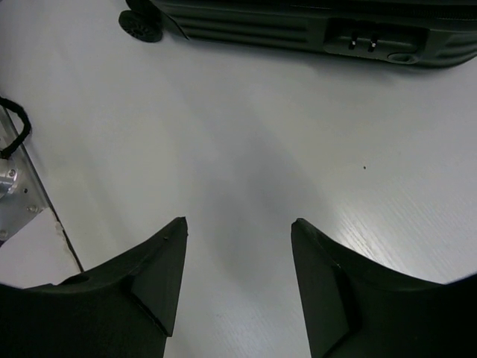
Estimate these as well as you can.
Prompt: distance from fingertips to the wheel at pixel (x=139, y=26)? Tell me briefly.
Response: 32.7 cm from the fingertips.

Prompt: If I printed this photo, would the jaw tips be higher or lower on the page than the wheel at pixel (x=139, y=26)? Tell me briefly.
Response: The jaw tips are lower in the photo.

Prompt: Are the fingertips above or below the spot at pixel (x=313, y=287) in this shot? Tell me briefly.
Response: In the shot, the fingertips are above the spot at pixel (x=313, y=287).

